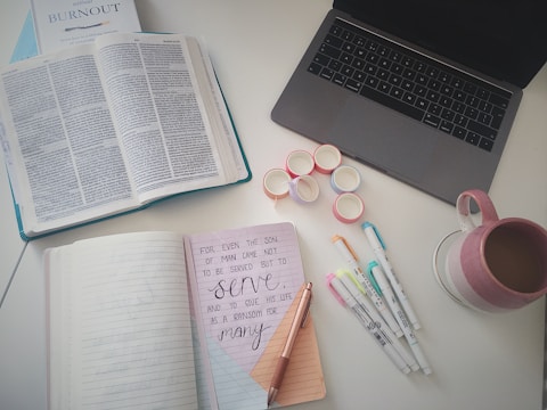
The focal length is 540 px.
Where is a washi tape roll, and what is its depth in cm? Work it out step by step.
Location: (303, 189)
Opposite edges: (288, 187), (318, 191)
Size in pixels = √((318 − 288)² + (191 − 187)²) = 30 px
True size ≈ 3.7 cm
Depth = focal length × true size / size in pixels = 540 × 3.7 / 30 = 66.6 cm
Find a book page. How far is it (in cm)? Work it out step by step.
Location: (161, 114)
Opposite edges: (129, 34), (189, 189)
Size in pixels = √((189 − 129)² + (189 − 34)²) = 166 px
True size ≈ 20.4 cm
Depth = focal length × true size / size in pixels = 540 × 20.4 / 166 = 66.4 cm
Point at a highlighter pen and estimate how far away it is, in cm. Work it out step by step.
Location: (402, 321)
Opposite edges: (372, 262), (429, 374)
Size in pixels = √((429 − 372)² + (374 − 262)²) = 126 px
True size ≈ 14.4 cm
Depth = focal length × true size / size in pixels = 540 × 14.4 / 126 = 61.7 cm
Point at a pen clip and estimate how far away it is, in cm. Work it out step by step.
Location: (372, 277)
Opposite edges: (369, 262), (380, 295)
Size in pixels = √((380 − 369)² + (295 − 262)²) = 35 px
True size ≈ 4.1 cm
Depth = focal length × true size / size in pixels = 540 × 4.1 / 35 = 63.3 cm
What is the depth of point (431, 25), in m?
0.693
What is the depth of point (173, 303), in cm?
59.8
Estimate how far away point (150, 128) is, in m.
0.652
